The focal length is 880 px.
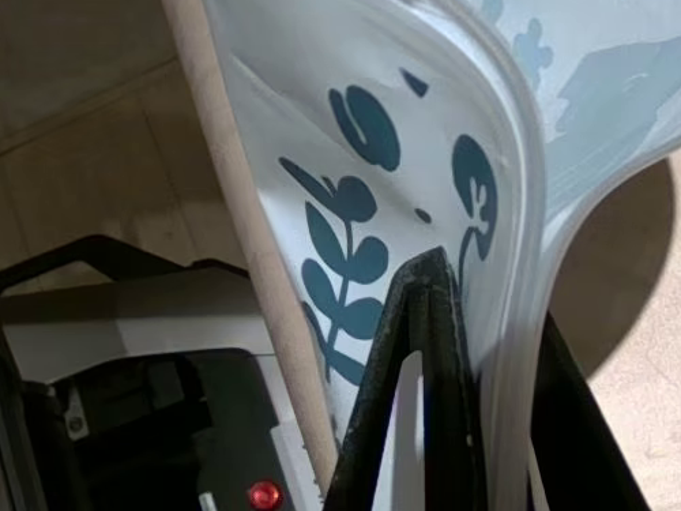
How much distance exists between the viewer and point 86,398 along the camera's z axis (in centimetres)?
83.4

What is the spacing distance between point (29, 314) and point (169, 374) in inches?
5.83

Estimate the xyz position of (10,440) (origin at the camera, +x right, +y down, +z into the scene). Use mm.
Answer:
(-162, 92, 438)

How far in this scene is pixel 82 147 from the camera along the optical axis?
3.785 ft

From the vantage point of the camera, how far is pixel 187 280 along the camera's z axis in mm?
821

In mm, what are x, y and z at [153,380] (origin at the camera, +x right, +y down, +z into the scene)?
(-172, 116, 820)

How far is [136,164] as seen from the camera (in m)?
1.129

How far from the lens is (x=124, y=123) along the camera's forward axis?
3.771 ft

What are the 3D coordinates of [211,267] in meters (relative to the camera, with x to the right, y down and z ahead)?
(-0.118, 0.012, 0.826)

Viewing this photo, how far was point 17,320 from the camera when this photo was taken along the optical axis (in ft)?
2.772

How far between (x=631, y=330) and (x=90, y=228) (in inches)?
38.29

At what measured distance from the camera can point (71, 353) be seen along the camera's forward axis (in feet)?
2.681

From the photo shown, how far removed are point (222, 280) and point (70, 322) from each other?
148 mm

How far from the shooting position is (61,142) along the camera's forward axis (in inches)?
45.82

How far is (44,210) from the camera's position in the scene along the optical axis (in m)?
1.143
